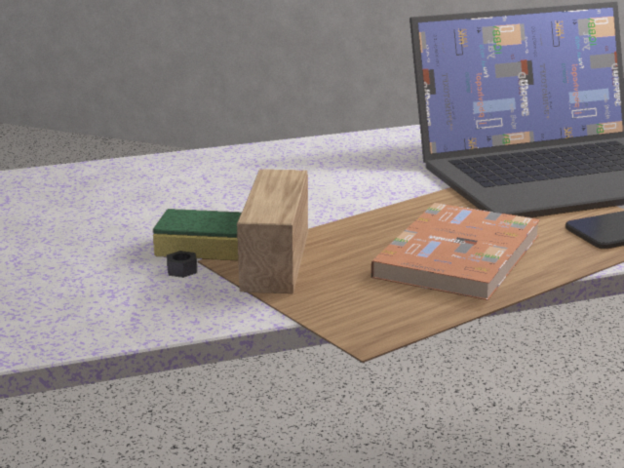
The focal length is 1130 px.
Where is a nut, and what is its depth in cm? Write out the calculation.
Position in the image: (181, 263)
Edges: (167, 264), (196, 264)
Size in pixels = 196 - 167 = 29 px
Physical size ≈ 3.2 cm
Distance = focal length * physical size / size in pixels = 1130 * 3.2 / 29 = 124.7 cm
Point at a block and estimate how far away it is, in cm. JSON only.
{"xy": [273, 231], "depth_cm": 115.9}
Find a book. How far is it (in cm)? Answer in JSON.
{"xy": [456, 251], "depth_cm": 123.5}
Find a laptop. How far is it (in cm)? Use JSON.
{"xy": [524, 106], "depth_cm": 158.3}
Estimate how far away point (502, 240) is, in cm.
126.2
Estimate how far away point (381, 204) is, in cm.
143.2
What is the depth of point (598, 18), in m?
1.611
